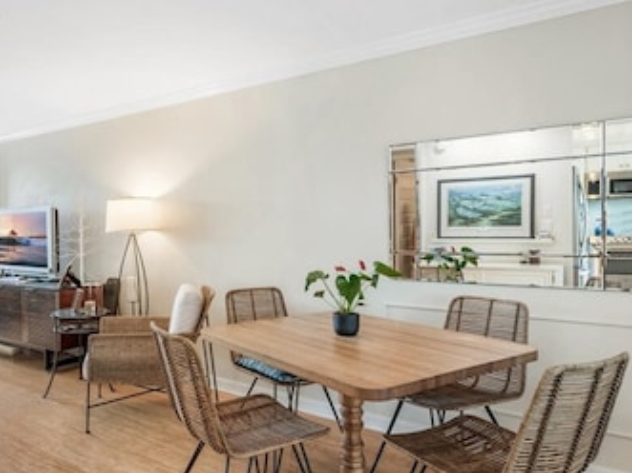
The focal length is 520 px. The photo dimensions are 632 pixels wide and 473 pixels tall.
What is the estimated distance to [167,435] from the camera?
3.00 meters

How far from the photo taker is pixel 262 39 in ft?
10.7

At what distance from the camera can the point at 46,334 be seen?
4.26 meters

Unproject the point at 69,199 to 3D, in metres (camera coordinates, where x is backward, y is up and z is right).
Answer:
(-5.07, 0.39, -2.58)

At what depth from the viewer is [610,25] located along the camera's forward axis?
2.92 m

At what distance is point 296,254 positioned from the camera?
3.71 meters

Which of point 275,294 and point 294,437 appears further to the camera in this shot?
point 275,294

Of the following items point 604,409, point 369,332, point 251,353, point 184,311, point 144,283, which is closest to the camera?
point 604,409

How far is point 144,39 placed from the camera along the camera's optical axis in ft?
10.2

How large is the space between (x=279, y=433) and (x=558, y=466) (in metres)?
0.89

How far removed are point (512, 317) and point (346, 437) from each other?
48.3 inches

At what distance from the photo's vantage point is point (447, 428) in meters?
2.12

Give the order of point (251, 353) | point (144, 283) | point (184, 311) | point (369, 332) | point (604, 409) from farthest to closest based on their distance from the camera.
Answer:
1. point (144, 283)
2. point (184, 311)
3. point (369, 332)
4. point (251, 353)
5. point (604, 409)

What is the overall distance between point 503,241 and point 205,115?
7.81 feet

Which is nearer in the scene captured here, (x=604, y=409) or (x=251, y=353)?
(x=604, y=409)

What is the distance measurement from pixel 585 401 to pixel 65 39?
10.3 feet

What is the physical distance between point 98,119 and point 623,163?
4.13m

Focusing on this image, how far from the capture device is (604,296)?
289cm

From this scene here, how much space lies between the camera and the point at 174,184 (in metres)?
4.31

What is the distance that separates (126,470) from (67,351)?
225cm

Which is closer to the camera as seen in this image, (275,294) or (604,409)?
(604,409)

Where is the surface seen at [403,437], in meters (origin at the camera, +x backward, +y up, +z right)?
(-1.97, -0.74, 0.30)

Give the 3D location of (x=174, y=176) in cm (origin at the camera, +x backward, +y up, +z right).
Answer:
(-431, 51, -122)
